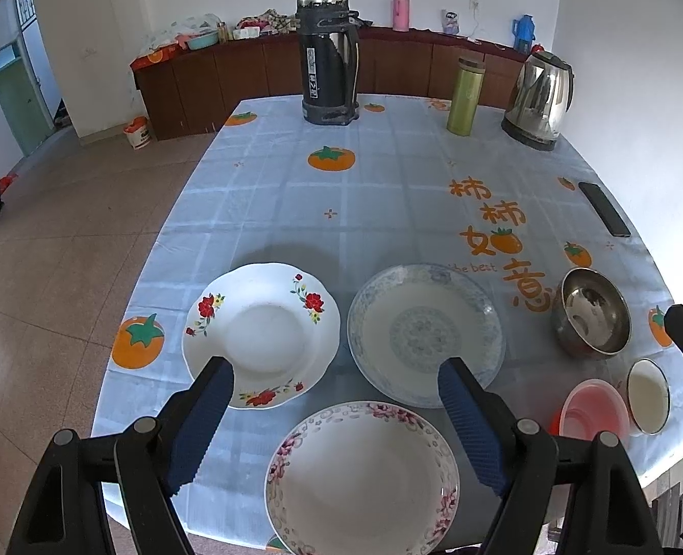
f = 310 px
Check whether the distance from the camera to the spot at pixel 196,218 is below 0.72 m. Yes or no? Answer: yes
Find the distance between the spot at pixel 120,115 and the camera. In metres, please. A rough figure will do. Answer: Roughly 2.47 m.
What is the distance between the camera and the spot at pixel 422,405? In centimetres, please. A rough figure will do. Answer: Around 27 cm.
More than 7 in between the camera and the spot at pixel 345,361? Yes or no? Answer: yes
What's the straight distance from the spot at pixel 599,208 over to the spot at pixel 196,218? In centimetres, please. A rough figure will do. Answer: 80 cm or so.
